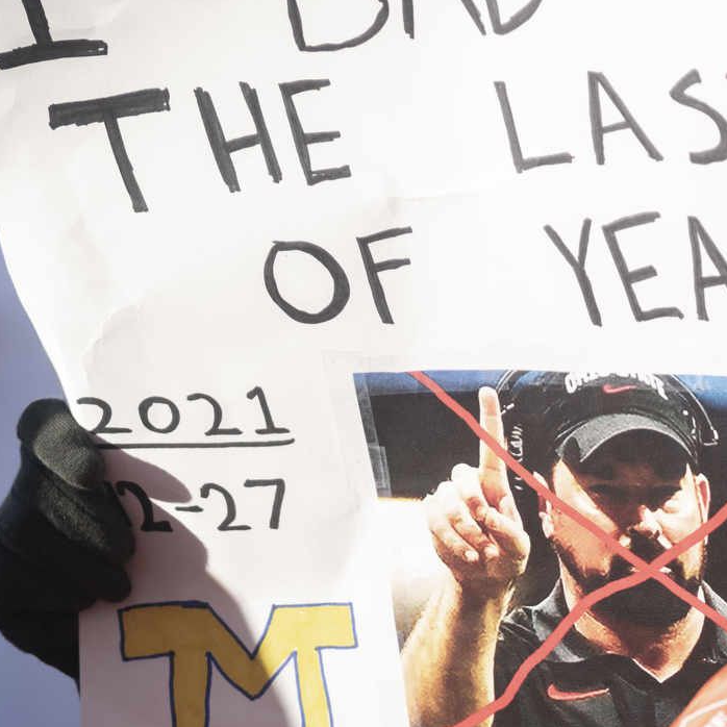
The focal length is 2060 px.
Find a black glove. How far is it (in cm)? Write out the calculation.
Location: (52, 541)
Opposite edges: (42, 659), (65, 405)
Apparent size = sqrt((65 - 42)^2 + (659 - 405)^2) = 255 px
Physical size: about 14.1 cm
Distance from the camera = focal length * physical size / apparent size = 2060 * 14.1 / 255 = 113.9 cm
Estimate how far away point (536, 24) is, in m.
1.10
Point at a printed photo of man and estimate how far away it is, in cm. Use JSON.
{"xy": [619, 634], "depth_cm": 112.2}
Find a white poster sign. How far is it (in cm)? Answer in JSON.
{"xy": [635, 295], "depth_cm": 110.3}
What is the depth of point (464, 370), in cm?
112.4
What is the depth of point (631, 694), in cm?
112.3
